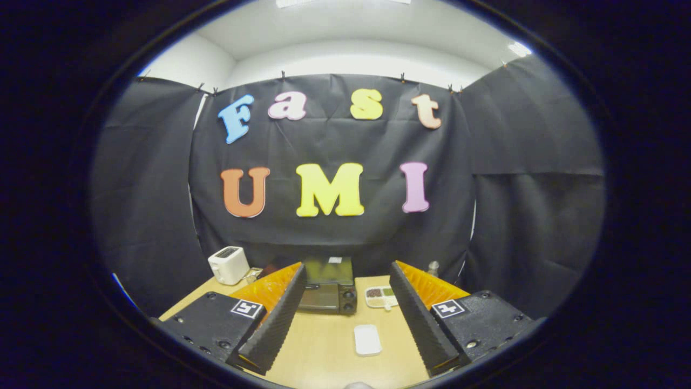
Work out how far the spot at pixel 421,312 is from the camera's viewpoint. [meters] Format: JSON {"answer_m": 0.067}
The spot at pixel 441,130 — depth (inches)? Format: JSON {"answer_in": 34.3}
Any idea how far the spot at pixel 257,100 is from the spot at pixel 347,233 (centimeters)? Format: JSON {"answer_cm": 110.7}
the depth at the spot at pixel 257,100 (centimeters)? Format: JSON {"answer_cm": 83.4}
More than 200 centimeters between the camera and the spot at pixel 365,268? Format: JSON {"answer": false}
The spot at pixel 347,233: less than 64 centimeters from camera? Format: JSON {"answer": false}
